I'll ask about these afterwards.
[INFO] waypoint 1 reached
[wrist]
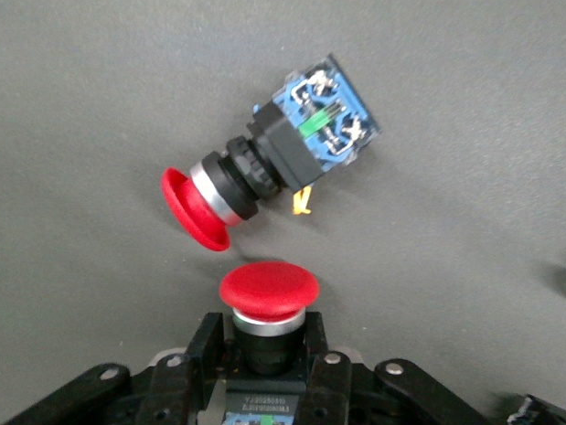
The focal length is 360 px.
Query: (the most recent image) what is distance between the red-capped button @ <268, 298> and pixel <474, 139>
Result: 10.8 centimetres
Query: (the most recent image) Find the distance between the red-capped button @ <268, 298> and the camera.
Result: 12.7 centimetres
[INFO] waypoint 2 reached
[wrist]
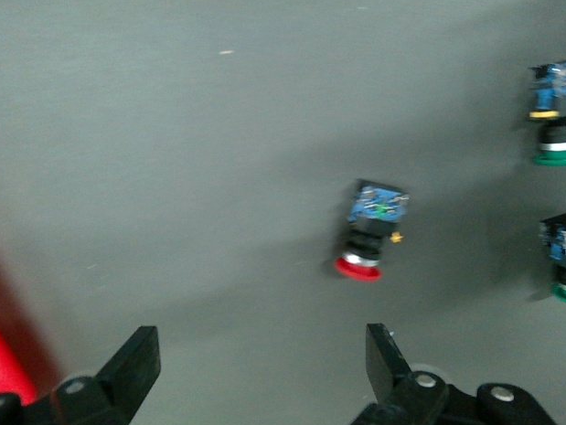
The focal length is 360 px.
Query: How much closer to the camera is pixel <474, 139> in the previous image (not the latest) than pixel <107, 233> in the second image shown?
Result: 14.9 centimetres
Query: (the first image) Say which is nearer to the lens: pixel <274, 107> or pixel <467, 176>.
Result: Pixel <274, 107>
